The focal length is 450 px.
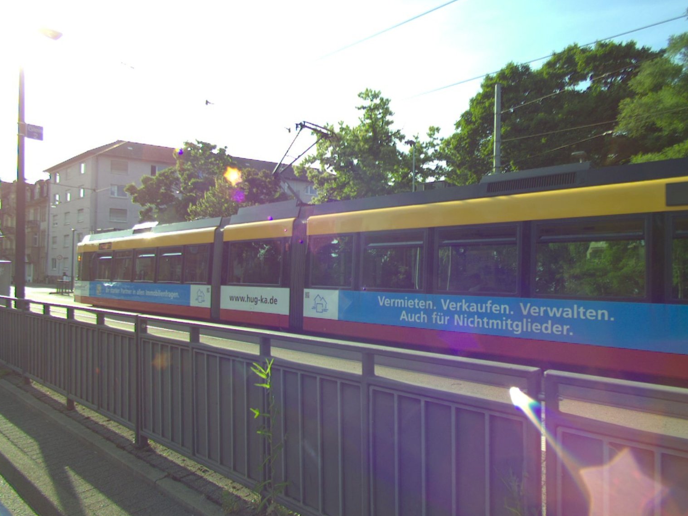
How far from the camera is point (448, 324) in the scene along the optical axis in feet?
27.5

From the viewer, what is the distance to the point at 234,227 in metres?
12.9

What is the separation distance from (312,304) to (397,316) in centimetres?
236

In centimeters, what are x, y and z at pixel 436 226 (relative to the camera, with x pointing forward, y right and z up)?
(855, 174, 56)

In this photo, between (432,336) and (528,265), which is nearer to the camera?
(528,265)

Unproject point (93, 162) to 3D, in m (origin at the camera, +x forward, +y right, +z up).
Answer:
(53.34, -29.95, 11.11)

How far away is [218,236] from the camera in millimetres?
13320

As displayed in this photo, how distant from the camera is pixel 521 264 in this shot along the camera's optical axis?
7643mm

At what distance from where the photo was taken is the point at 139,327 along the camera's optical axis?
1379 cm

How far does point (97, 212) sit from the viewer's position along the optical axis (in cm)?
5336

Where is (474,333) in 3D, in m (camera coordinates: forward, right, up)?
(8.08, 2.30, -1.29)

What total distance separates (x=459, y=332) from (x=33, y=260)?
240 ft

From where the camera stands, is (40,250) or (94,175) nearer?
(94,175)

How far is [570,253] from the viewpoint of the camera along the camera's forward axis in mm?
9037

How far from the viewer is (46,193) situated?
64.4 metres

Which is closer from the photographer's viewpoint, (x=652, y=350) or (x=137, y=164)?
(x=652, y=350)

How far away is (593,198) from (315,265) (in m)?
5.89

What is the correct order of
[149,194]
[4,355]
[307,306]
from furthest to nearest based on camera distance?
[149,194] > [307,306] > [4,355]

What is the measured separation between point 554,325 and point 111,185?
57427mm

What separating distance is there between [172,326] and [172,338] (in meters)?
2.80

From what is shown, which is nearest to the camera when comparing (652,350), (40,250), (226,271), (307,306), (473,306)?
(652,350)

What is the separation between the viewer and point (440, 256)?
853cm

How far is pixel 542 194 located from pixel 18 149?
25.0 ft
